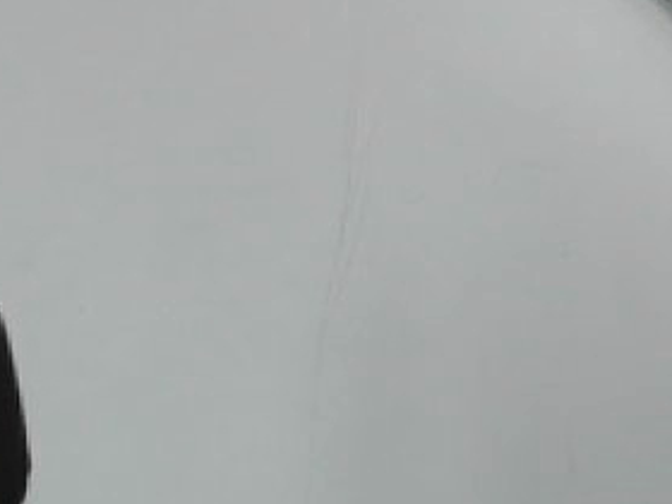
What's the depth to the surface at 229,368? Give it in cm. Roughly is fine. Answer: About 41cm from the camera.
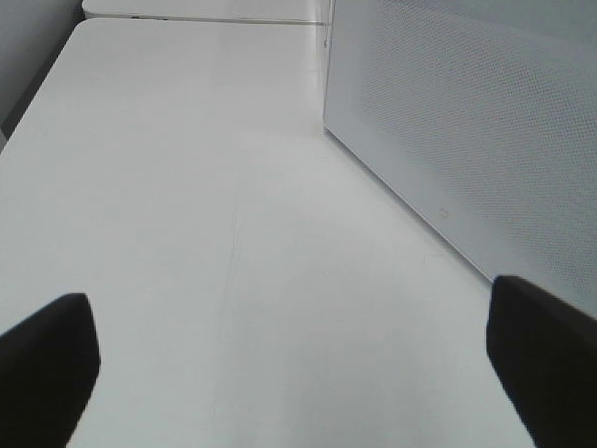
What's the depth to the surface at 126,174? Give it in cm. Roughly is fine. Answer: About 50cm from the camera.
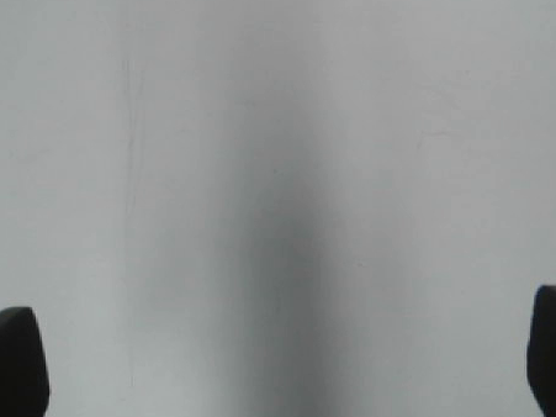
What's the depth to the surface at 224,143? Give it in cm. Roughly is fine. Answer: About 35cm from the camera.
